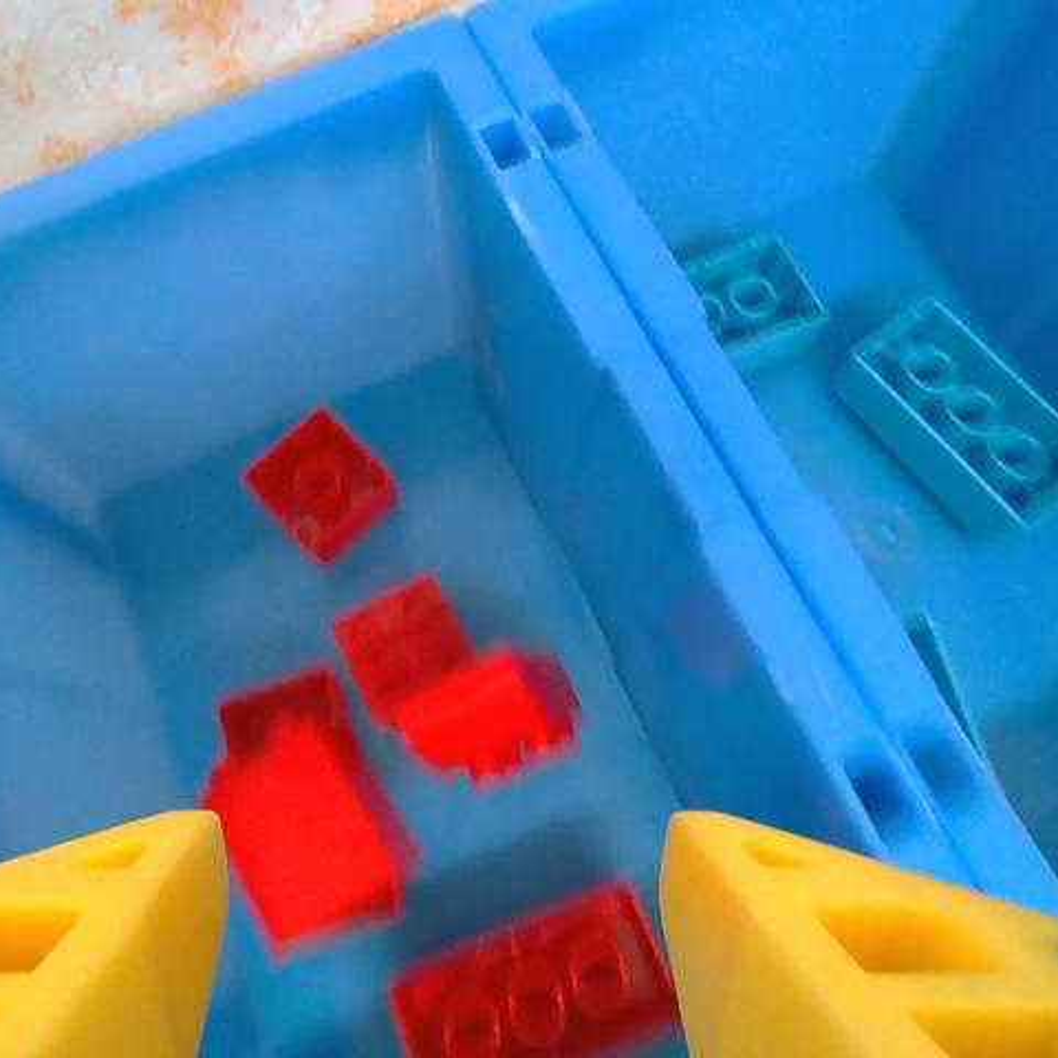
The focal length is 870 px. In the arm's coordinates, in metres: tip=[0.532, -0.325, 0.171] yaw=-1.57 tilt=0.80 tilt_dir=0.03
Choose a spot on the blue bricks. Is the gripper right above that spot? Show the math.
Blue bricks: at (970, 419)
Spot straight below the gripper: (465, 846)
Error right in the image ≈ 0.145 m
Error up in the image ≈ 0.113 m
Image right, in the arm's axes = (cos(yaw), sin(yaw)) = (cos(-1.57), sin(-1.57)) = (0.001, -1.000)
Image up, in the arm's axes = (-sin(yaw), cos(yaw)) = (1.000, 0.001)
Move = error right * image right + error up * image up = 0.145 * (0.001, -1.000) + 0.113 * (1.000, 0.001) = (0.113, -0.145) m
Target = tip + move = (0.532, -0.325) + (0.113, -0.145) = (0.645, -0.470) m
Distance to move = sqrt(0.113^2 + (-0.145)^2) = 0.184 m
Lined up (within 0.02 m)? 0.184 >= 0.02, so no
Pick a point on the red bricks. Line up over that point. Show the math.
Red bricks: at (320, 481)
Spot straight below the gripper: (465, 846)
Error right in the image ≈ -0.040 m
Error up in the image ≈ 0.098 m
Image right, in the arm's axes = (cos(yaw), sin(yaw)) = (cos(-1.57), sin(-1.57)) = (0.001, -1.000)
Image up, in the arm's axes = (-sin(yaw), cos(yaw)) = (1.000, 0.001)
Move = error right * image right + error up * image up = -0.040 * (0.001, -1.000) + 0.098 * (1.000, 0.001) = (0.098, 0.040) m
Target = tip + move = (0.532, -0.325) + (0.098, 0.040) = (0.630, -0.285) m
Distance to move = sqrt(0.098^2 + 0.040^2) = 0.106 m
Lined up before moving (within 0.02 m)? 0.106 >= 0.02, so no
